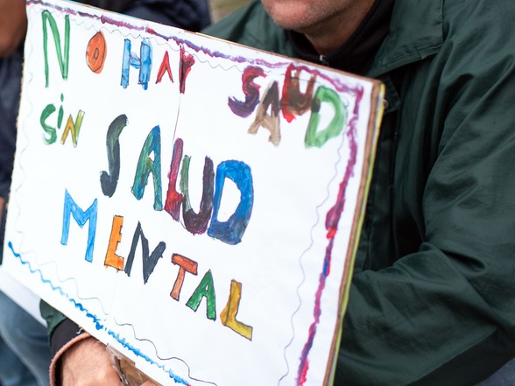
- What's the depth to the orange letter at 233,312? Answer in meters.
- about 1.5 m
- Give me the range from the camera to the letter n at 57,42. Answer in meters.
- about 1.8 m
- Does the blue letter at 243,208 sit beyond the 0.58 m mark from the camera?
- yes
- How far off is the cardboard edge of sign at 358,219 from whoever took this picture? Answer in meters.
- about 1.3 m
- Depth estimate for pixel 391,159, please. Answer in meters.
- about 1.7 m
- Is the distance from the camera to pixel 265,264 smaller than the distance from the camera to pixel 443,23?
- yes
